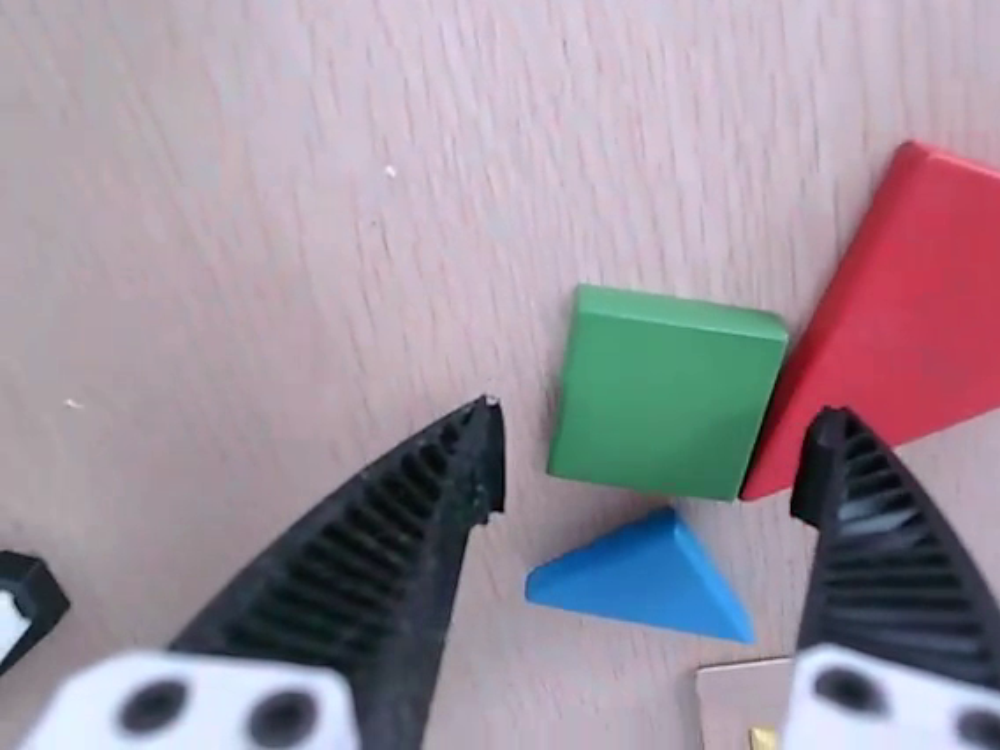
- Find the true width of the green square located at (668, 391).
- 3.6cm
- Tell me the distance between the camera and the small blue triangle located at (647, 578).
- 15.6cm
- how far the green square located at (668, 391) from the small blue triangle located at (647, 578)
- 4.2cm
